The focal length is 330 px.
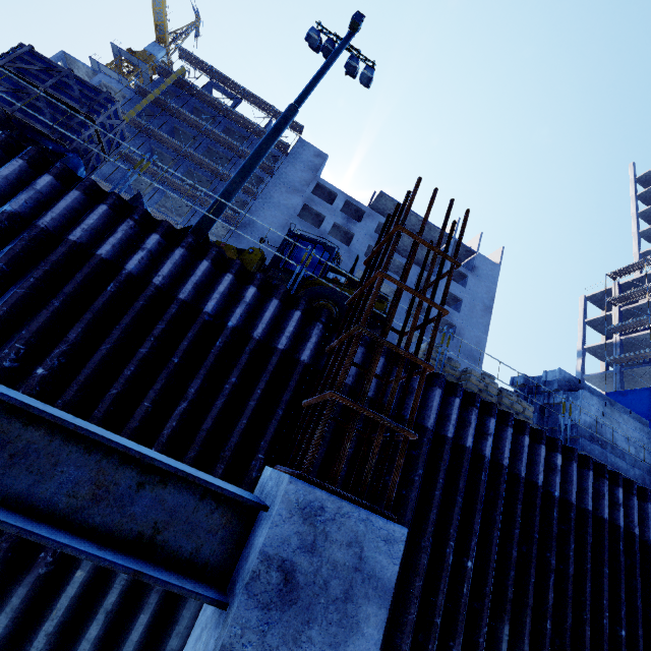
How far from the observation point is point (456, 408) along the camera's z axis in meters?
7.10

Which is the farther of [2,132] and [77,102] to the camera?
[77,102]

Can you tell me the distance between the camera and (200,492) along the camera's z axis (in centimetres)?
149

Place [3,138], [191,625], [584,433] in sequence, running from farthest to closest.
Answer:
[584,433] → [3,138] → [191,625]

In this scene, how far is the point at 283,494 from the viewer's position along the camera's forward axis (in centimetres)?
135

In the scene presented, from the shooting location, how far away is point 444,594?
5.77m

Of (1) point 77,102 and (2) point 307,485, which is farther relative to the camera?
(1) point 77,102

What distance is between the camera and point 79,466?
4.50 ft

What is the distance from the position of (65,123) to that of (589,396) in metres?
15.3

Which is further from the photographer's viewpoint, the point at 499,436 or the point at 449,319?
the point at 449,319

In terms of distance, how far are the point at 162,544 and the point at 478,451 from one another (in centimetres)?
718

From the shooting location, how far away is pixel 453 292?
41.1 meters

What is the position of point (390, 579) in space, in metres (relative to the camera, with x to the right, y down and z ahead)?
(0.28, 1.08, 1.39)

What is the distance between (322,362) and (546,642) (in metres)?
6.72

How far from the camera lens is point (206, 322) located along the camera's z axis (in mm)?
5926

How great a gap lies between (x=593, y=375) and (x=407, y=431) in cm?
4707

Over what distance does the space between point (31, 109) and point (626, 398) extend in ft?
145

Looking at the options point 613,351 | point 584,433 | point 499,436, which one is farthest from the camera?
point 613,351

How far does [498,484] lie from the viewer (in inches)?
271

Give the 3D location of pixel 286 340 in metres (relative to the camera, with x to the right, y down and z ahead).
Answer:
(-0.75, 0.28, 6.27)

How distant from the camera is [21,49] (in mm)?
7277

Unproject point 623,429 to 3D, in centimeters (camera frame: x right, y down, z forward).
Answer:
(885, 310, 969)

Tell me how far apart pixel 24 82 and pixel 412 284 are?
3665 centimetres
